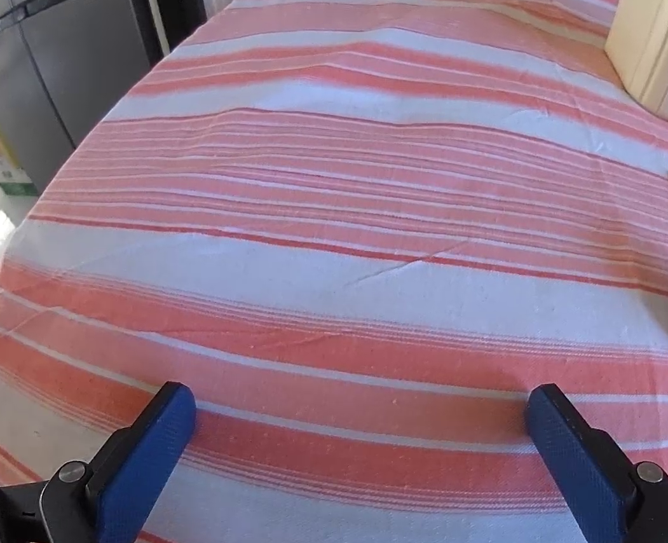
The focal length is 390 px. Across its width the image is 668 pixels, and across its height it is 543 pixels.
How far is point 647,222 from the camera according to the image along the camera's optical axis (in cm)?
13.8

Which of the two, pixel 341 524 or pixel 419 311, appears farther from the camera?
pixel 419 311

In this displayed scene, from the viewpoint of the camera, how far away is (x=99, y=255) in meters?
0.143

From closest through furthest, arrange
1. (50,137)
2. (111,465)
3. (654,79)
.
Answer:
(111,465) → (654,79) → (50,137)

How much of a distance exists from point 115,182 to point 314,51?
14.4cm

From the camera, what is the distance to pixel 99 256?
0.468 feet

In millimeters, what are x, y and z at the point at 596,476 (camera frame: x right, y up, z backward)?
(54, -43, -60)

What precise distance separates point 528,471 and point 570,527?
23mm

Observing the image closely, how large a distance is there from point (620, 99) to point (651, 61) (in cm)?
4.1

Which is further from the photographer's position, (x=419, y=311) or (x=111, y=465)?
(x=419, y=311)

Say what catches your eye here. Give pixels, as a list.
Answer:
- fridge (33, 15)

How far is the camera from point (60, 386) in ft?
0.365

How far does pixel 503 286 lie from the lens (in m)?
0.125

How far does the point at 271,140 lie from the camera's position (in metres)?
0.173

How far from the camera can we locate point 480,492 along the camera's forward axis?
89 millimetres

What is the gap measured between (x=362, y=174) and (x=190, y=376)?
10.1 cm

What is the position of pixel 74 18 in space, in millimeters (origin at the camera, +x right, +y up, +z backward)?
(-572, 541, -573)

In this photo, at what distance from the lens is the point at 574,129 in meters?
0.173
